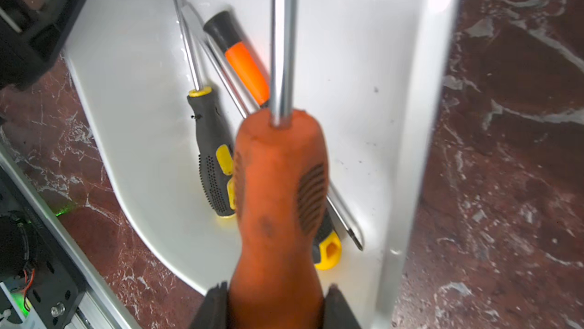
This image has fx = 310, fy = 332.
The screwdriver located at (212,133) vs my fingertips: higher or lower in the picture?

higher

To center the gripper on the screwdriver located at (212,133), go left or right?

left

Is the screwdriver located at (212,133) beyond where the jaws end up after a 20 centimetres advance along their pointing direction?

no

